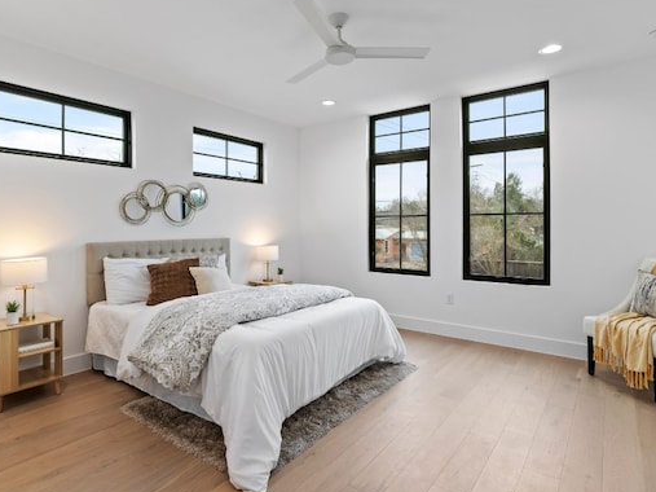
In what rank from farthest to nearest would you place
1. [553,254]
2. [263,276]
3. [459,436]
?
[263,276], [553,254], [459,436]

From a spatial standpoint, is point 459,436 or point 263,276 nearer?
point 459,436

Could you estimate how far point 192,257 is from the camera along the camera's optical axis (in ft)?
14.0

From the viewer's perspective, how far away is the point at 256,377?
2.20 meters

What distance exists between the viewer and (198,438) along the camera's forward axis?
242 centimetres

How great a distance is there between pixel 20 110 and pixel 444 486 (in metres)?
4.01

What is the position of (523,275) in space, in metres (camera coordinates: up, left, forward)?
(-0.30, -2.05, 4.27)

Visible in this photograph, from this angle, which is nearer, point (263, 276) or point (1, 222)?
point (1, 222)

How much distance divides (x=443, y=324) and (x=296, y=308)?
7.73ft

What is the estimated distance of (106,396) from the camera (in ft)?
9.85

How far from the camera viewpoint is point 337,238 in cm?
556

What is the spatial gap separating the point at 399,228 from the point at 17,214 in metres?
3.93

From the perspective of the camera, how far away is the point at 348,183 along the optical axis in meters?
5.41

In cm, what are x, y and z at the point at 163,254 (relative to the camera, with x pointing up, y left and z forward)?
(-8, 169, 405)

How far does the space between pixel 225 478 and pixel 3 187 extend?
2.76 meters

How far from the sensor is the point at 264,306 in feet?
9.20

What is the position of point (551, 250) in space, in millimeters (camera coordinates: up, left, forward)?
(-42, -2224, 4046)

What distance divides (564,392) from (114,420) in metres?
3.27

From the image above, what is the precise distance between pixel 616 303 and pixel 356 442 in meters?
2.89

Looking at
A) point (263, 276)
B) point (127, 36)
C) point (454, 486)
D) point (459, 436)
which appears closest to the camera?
point (454, 486)

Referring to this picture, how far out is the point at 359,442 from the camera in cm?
242

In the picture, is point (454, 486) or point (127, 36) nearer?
point (454, 486)

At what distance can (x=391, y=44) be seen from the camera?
320 centimetres
